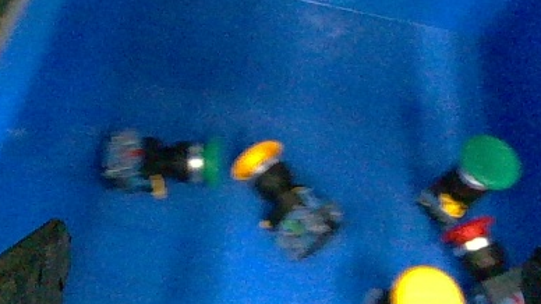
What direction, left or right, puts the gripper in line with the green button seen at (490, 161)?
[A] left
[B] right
B
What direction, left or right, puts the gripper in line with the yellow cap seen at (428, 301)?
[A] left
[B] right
B
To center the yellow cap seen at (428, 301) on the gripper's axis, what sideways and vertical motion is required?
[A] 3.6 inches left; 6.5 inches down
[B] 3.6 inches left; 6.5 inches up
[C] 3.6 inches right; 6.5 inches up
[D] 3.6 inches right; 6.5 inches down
D
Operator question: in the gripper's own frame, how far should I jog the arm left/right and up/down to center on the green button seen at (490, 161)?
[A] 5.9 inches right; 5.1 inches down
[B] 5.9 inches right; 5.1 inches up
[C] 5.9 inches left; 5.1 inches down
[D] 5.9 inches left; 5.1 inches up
A
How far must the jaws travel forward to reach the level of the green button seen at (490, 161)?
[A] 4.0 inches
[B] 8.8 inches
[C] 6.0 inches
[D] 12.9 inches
B
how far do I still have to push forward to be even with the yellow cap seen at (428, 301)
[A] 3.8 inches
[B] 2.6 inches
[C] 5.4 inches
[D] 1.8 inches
C
